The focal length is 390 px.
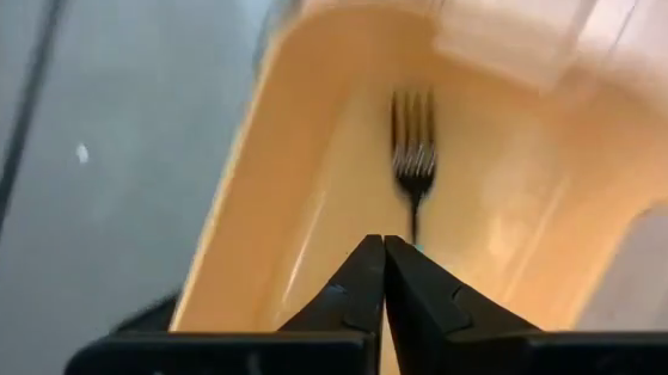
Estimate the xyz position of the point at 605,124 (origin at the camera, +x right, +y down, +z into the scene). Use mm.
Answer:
(129, -30, 177)

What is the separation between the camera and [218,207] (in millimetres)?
147

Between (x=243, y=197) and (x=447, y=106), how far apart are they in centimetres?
11.1

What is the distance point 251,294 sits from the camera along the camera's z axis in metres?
0.20

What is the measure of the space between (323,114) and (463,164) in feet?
0.25

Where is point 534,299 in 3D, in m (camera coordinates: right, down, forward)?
(0.101, 0.056, 0.190)

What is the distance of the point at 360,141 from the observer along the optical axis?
0.20 metres

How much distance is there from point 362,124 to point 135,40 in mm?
719

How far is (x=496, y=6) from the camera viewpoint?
0.616 feet

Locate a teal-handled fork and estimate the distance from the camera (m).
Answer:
(414, 164), 0.200 m

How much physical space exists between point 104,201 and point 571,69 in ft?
2.83

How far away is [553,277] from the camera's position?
186mm

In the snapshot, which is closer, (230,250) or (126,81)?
(230,250)

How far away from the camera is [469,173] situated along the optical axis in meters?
0.19

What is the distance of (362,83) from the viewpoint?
0.20 metres

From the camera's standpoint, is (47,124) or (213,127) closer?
(213,127)

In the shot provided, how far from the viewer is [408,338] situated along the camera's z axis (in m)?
0.08

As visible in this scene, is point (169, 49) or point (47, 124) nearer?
point (169, 49)
